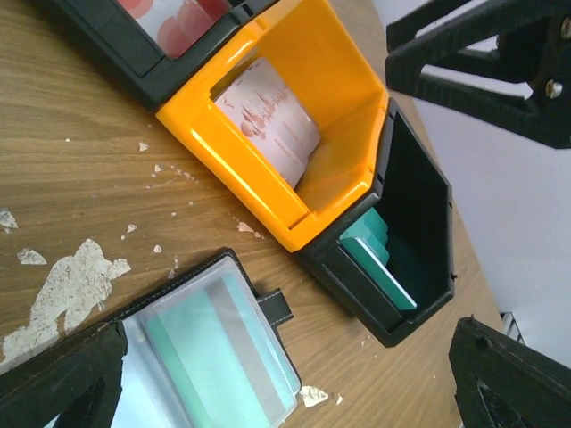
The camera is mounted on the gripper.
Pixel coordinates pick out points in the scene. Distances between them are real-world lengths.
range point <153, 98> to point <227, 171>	55 millimetres
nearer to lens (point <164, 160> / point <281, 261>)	point <164, 160>
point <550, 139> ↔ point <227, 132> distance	153 millimetres
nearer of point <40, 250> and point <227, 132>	point <40, 250>
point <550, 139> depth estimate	141 millimetres
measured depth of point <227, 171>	205 millimetres
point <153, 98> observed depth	182 millimetres
